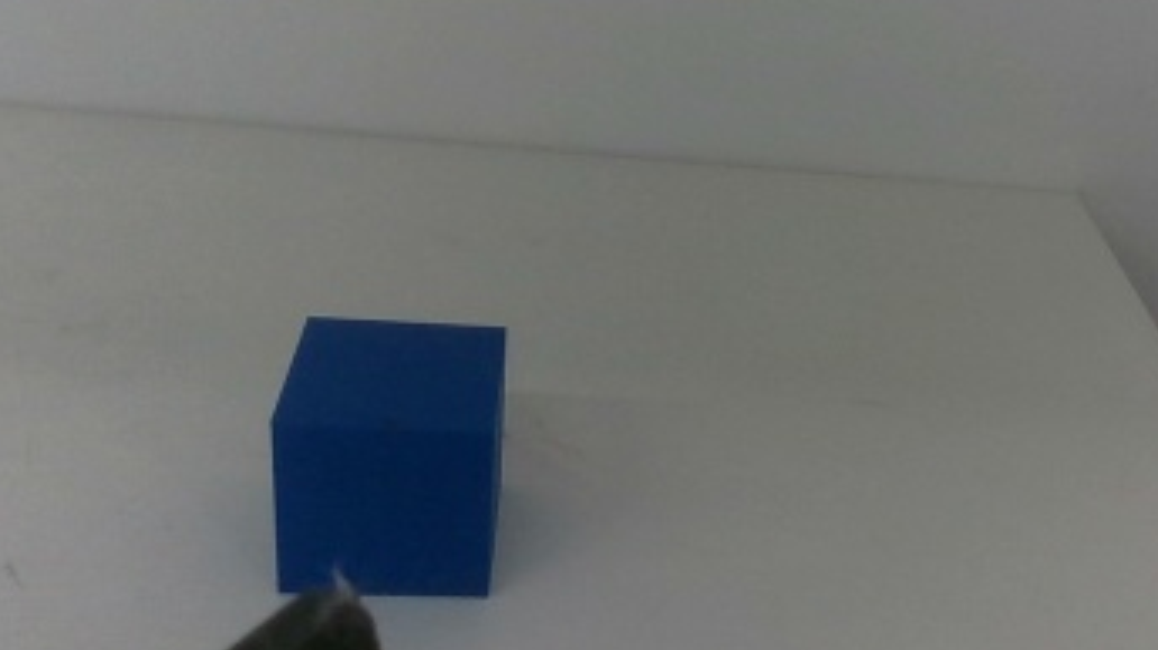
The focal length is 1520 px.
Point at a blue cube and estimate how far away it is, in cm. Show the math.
Location: (388, 415)
Edge pixels: (380, 594), (391, 325)
Apparent size = sqrt((391 - 380)^2 + (594 - 325)^2) = 269 px
Real size: about 7.0 cm
Distance = focal length * real size / apparent size = 1520 * 7.0 / 269 = 39.6 cm
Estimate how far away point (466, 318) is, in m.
0.515
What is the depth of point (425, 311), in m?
0.516
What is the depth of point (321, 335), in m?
0.399
